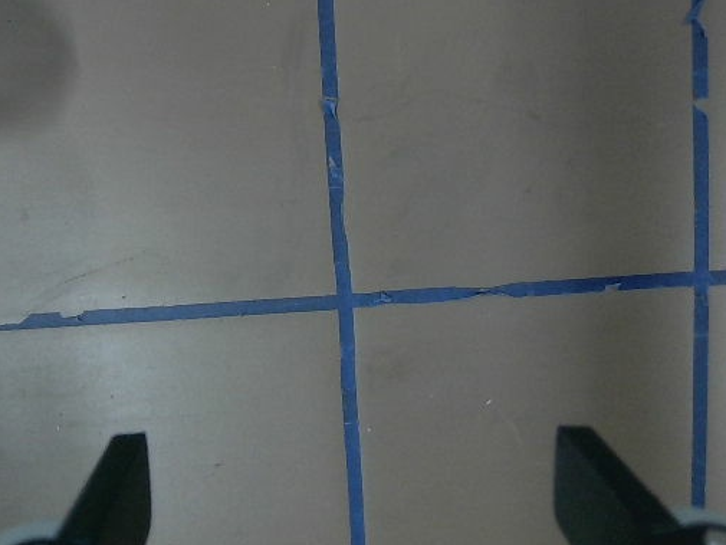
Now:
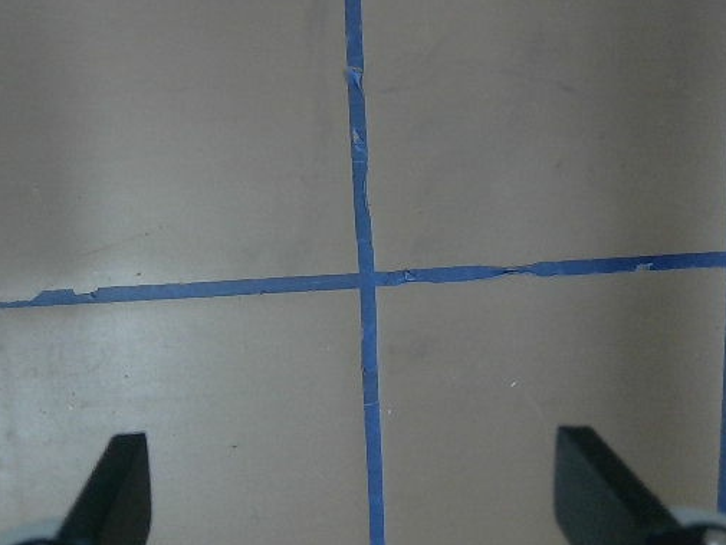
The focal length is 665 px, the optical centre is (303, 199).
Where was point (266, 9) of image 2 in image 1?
[245, 42]
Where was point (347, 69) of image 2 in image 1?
[322, 99]
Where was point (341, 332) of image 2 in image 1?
[320, 353]
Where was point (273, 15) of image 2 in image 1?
[252, 48]
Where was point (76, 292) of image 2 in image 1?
[64, 315]
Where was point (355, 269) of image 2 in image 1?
[333, 291]
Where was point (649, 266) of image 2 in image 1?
[617, 286]
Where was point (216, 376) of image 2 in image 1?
[199, 396]
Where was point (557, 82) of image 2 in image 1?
[524, 110]
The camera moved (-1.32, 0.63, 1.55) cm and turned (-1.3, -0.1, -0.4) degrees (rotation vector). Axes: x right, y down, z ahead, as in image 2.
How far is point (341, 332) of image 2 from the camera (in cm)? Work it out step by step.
In image 1: (320, 353)
Lens distortion: small
With the camera's turn undone = (320, 353) rotated by (1.3, 0.1, 0.4) degrees = (320, 337)
Parallax in x = 320 - 341 = -21 px
Pixels from centre = 320 - 303 = 17 px
Depth = (focal length × move right - pixels from centre × move ahead) / parallax = (665 × (-1.32) - 17 × 1.55) / (-21) = (-877.8 - 26.35) / (-21) = -904.15 / (-21) = 43.1 cm
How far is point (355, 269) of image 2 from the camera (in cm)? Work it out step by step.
In image 1: (333, 291)
Lens distortion: small
With the camera's turn undone = (333, 291) rotated by (1.3, 0.1, 0.4) degrees = (333, 276)
Parallax in x = 333 - 355 = -22 px
Pixels from centre = 333 - 303 = 30 px
Depth = (focal length × move right - pixels from centre × move ahead) / parallax = (665 × (-1.32) - 30 × 1.55) / (-22) = (-877.8 - 46.5) / (-22) = -924.3 / (-22) = 42.0 cm
